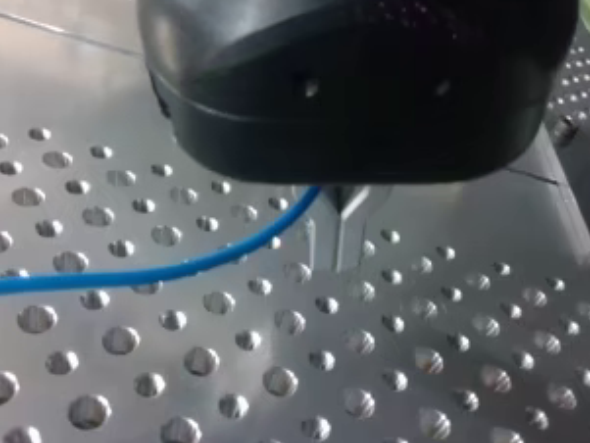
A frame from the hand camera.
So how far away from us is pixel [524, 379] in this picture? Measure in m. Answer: 0.170 m
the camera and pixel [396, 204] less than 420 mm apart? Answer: yes
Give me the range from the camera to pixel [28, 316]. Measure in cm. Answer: 14.2 cm
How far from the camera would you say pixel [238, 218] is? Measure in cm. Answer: 19.0 cm
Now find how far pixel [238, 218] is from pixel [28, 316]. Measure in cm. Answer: 7.0 cm
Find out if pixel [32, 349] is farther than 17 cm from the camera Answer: no
